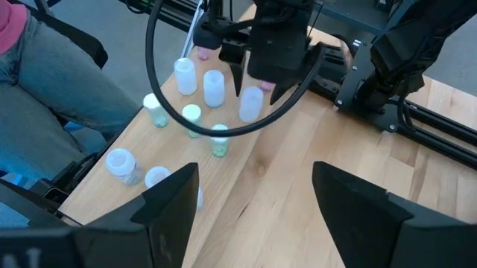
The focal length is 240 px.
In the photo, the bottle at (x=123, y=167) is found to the left of the gripper.
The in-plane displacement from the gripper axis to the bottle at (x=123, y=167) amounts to 0.162 m left and 0.093 m down.
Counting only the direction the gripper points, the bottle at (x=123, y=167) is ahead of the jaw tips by 0.174 m.
